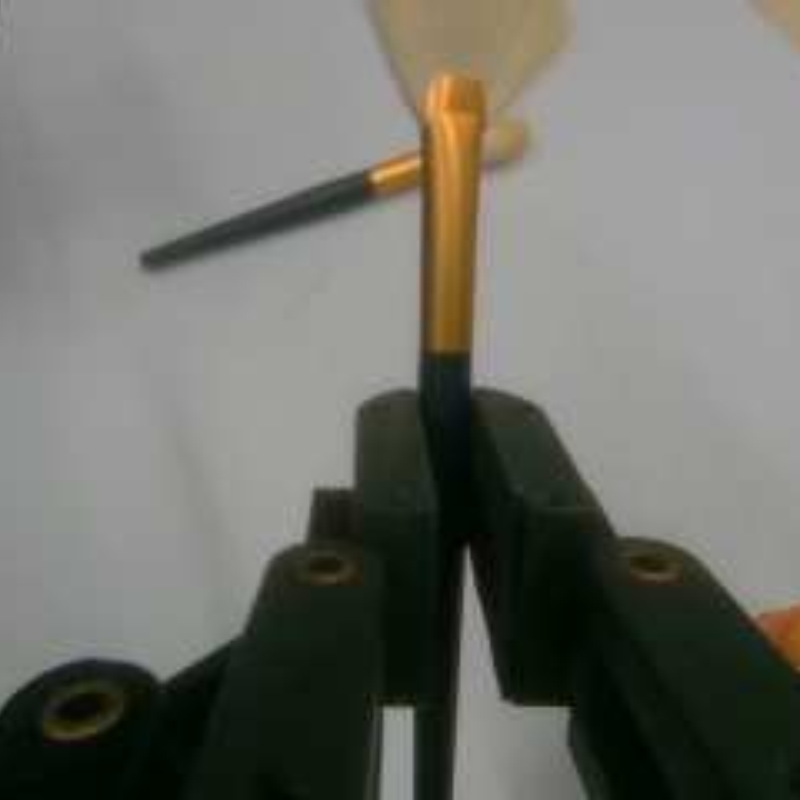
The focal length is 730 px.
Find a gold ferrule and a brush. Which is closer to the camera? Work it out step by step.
Gold ferrule: pixel (451, 131), depth ≈ 8.8 cm
Brush: pixel (355, 191), depth ≈ 31.4 cm
Depths: 8.8 < 31.4
Closer: gold ferrule
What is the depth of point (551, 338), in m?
0.291
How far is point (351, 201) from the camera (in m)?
0.317
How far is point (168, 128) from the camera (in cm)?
33.9
